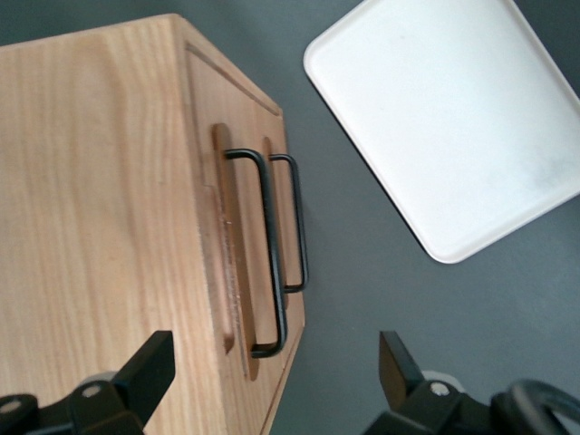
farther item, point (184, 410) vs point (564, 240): point (564, 240)
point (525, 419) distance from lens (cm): 8.3
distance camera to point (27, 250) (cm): 24.2
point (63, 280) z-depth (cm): 24.0
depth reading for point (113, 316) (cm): 23.7
